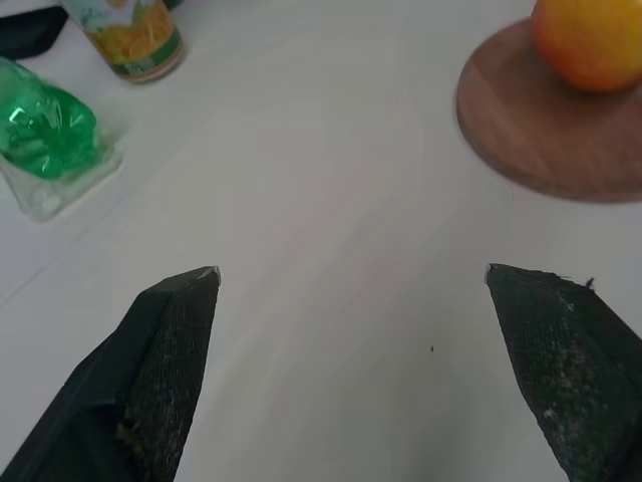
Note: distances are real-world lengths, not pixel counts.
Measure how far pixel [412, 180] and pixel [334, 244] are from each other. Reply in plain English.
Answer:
Estimated: 6.1 cm.
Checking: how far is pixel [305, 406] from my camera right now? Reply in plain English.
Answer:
Roughly 18.3 cm from the viewpoint.
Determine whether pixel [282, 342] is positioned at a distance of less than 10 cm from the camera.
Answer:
No.
